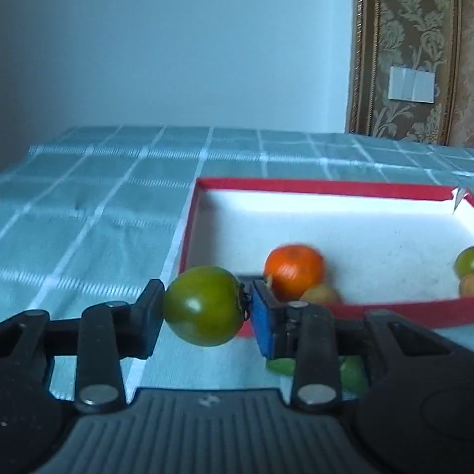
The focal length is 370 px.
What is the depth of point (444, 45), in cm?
85.3
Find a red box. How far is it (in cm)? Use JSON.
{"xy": [389, 242], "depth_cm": 32.7}
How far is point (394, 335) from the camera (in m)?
0.079
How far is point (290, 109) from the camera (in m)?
0.925
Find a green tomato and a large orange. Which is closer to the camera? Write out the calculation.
Green tomato: at (204, 310), depth: about 12.9 cm
Large orange: at (295, 267), depth: about 24.5 cm
Compare the depths: 12.9 < 24.5
Closer to the camera: green tomato
